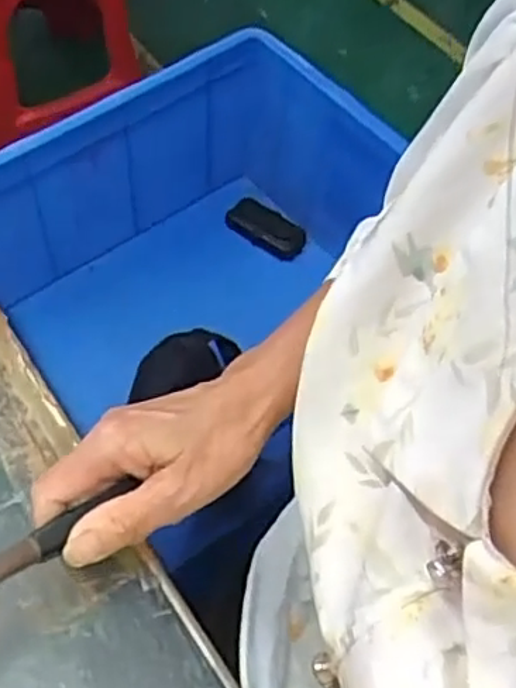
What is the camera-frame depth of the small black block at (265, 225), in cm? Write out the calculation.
Edges: (229, 208), (303, 250)
Physical size parallel to the image plane: about 11.2 cm
Size in pixels = sqrt((303 - 229)^2 + (250 - 208)^2) = 85 px
Focal length: about 790 px
Depth = focal length * physical size / size in pixels = 790 * 11.2 / 85 = 104.1 cm
